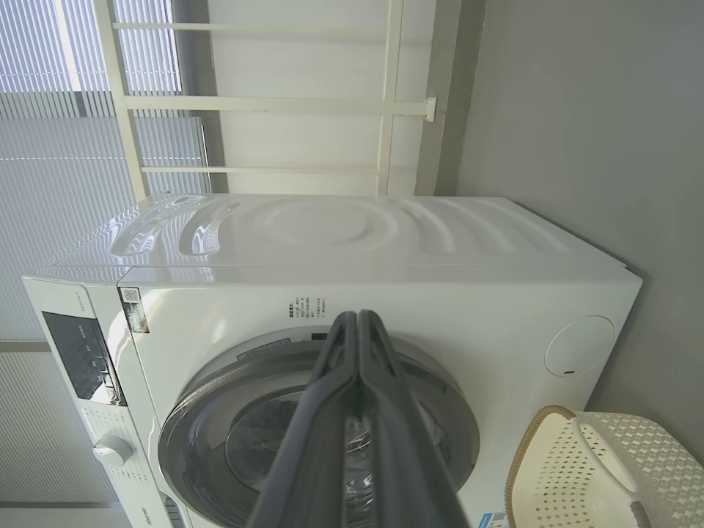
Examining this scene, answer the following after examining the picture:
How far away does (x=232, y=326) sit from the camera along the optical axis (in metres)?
0.394

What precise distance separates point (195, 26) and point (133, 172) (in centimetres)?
39.0

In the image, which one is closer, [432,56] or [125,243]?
[125,243]

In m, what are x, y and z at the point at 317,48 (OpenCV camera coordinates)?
(-0.091, -0.573, 0.944)

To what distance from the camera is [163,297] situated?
0.380 m

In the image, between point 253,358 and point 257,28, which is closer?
point 253,358

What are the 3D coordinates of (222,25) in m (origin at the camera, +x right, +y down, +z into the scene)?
(-0.318, -0.588, 0.861)

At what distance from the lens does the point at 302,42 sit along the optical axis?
0.934m

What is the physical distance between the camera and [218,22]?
34.80 inches

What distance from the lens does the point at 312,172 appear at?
41.54 inches

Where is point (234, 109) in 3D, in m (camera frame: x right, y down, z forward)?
(-0.310, -0.407, 0.934)

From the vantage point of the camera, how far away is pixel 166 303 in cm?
38.3

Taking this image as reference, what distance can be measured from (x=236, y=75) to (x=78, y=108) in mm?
419

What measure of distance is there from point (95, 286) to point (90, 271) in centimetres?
3.4

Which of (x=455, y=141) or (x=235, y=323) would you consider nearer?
(x=235, y=323)

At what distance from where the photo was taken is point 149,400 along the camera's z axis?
1.426ft

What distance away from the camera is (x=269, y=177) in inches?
41.09

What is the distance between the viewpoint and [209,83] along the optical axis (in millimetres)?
933

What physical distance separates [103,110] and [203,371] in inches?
34.19

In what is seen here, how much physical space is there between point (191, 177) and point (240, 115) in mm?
221

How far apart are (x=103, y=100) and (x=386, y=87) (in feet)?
2.448
